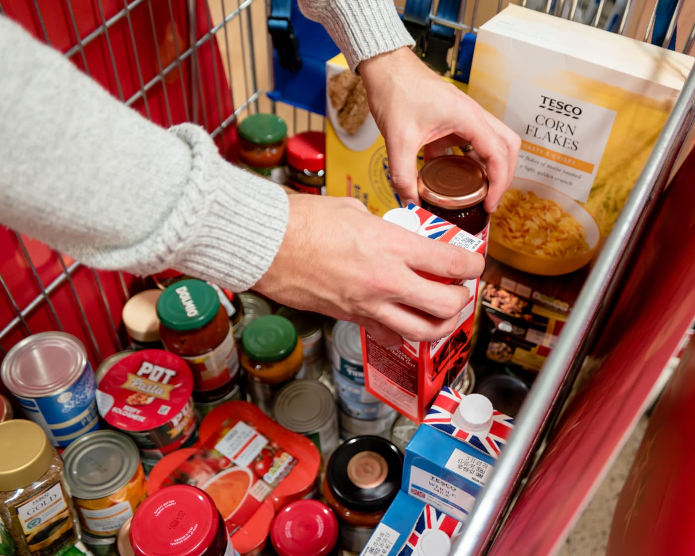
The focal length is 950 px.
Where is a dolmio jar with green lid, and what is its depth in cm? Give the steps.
Location: (199, 335)
Endpoints: (176, 282), (222, 390)
Span in the image = √((222 - 176)² + (390 - 282)²) = 117 px
Real span ≈ 11.6 cm
Depth = focal length · real span / span in the image = 950 · 11.6 / 117 = 94.2 cm
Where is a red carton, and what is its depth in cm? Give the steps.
Location: (423, 359)
Endpoints: (404, 413), (450, 224)
Span in the image = √((450 - 404)² + (413 - 224)²) = 195 px
Real span ≈ 15.8 cm
Depth = focal length · real span / span in the image = 950 · 15.8 / 195 = 77.0 cm
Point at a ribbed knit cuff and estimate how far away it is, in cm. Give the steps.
Location: (226, 219)
Endpoints: (199, 128), (244, 290)
Span in the image = √((244 - 199)² + (290 - 128)²) = 168 px
Real span ≈ 12.0 cm
Depth = focal length · real span / span in the image = 950 · 12.0 / 168 = 67.9 cm
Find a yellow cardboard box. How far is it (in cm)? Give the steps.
Location: (358, 154)
Endpoints: (335, 57), (370, 211)
Span in the image = √((370 - 335)² + (211 - 57)²) = 158 px
Real span ≈ 16.3 cm
Depth = focal length · real span / span in the image = 950 · 16.3 / 158 = 98.0 cm
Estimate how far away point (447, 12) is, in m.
0.897
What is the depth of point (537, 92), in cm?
83.2
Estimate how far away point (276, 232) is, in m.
0.691
